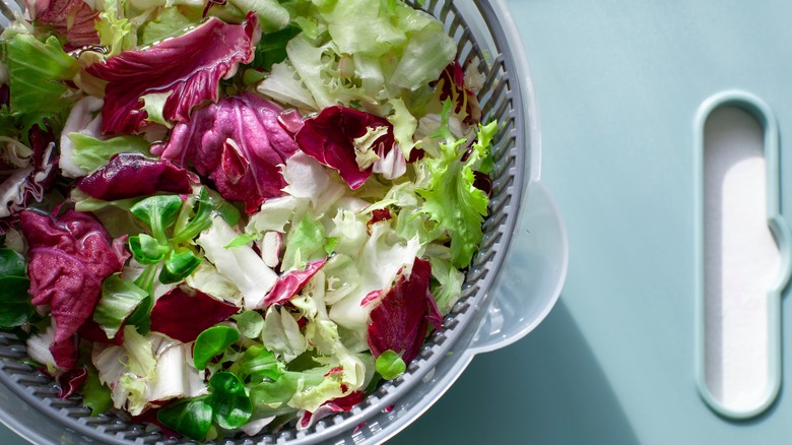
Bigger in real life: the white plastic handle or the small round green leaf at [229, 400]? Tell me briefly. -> The white plastic handle, at its longest.
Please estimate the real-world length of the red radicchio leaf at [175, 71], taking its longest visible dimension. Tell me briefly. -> Looks like 7.1 cm.
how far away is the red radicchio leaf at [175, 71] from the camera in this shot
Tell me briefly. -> Looks like 48.0 cm.
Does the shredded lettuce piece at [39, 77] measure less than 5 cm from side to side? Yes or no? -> Yes
